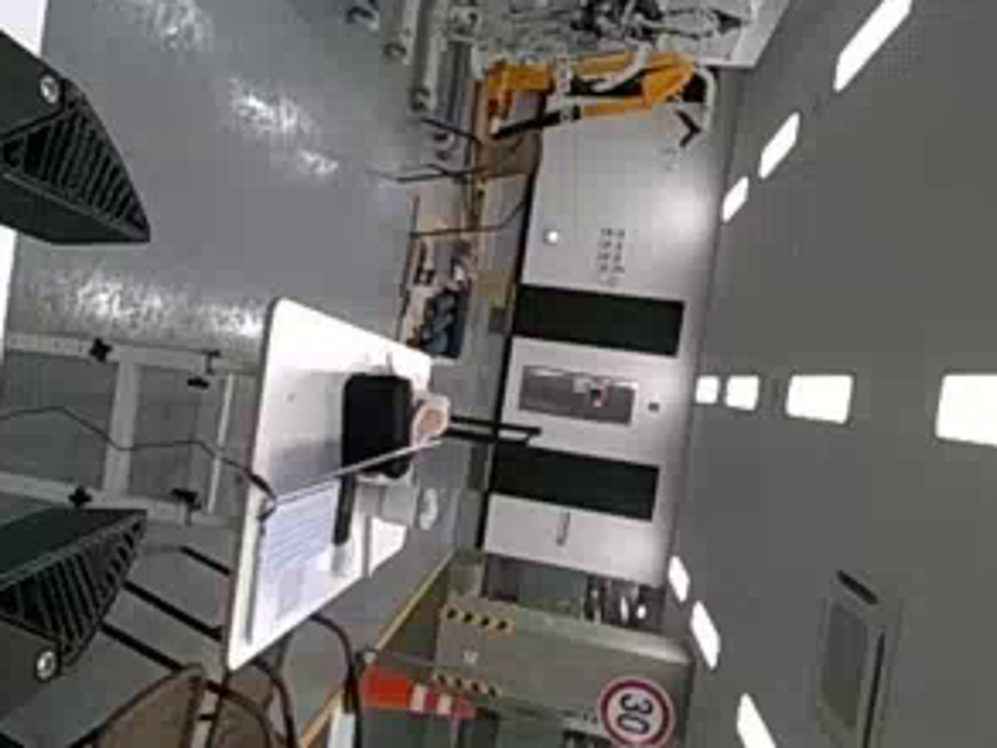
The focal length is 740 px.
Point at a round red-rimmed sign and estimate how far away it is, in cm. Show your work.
Location: (636, 708)
Edges: (602, 713), (674, 713)
Span in pixels = 674 - 602 = 72 px
Real span ≈ 42.6 cm
Distance from the camera = focal length × real span / span in pixels = 740 × 42.6 / 72 = 437.8 cm
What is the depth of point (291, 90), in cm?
274.8
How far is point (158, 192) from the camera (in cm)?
206.8
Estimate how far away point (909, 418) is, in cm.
351.7
